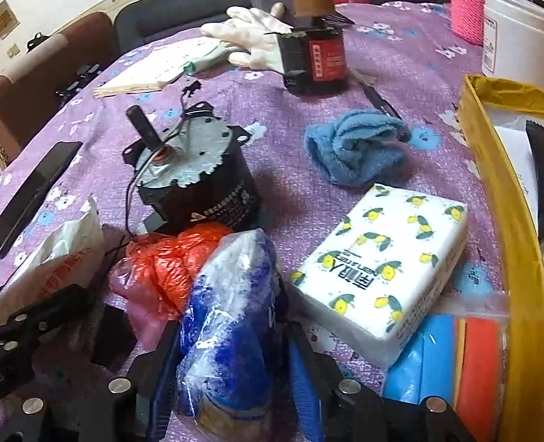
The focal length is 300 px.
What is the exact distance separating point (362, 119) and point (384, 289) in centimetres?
9.3

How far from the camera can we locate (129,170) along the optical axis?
0.240 m

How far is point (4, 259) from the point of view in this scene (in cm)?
21.2

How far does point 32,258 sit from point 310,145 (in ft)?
0.565

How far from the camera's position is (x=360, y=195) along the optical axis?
0.172m

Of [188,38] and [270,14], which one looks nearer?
[270,14]

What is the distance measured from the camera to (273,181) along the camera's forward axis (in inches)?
7.47

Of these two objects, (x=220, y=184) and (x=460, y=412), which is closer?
(x=460, y=412)

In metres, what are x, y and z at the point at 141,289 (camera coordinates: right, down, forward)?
(-0.061, 0.032, 0.128)

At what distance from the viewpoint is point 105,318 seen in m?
0.150

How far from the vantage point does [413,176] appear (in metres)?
0.169

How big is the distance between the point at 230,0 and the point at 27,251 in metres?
1.404

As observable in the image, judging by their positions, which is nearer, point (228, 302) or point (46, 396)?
point (228, 302)

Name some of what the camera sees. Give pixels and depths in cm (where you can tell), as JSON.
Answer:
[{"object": "black motor", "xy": [192, 177], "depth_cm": 13.3}, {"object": "yellow box", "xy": [523, 285]}, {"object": "dark bottle", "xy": [314, 51], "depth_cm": 21.2}, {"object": "lemon-print tissue pack", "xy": [382, 265], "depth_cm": 10.6}, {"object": "blue towel", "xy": [353, 143], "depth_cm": 15.2}, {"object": "white jar", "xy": [518, 36]}]

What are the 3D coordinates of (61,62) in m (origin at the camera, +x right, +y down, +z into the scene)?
(-1.021, -0.854, 1.084)

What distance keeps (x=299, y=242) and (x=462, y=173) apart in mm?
119

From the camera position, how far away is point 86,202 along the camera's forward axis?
0.753ft

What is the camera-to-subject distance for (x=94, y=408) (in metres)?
0.054
